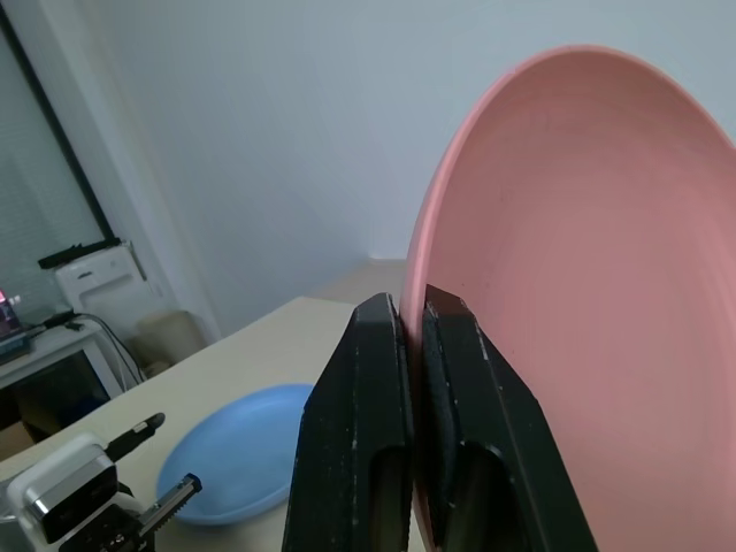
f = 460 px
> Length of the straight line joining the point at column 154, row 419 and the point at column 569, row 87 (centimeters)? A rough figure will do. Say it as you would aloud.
Thirty-one centimetres
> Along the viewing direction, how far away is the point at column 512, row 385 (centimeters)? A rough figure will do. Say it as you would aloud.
Seven centimetres
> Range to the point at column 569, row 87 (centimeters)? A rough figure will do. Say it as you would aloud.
Fourteen centimetres
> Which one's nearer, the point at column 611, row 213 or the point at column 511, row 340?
The point at column 511, row 340
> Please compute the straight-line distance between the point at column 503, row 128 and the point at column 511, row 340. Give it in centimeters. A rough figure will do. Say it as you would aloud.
Six centimetres
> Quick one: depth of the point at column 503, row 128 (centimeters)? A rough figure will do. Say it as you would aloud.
Twelve centimetres
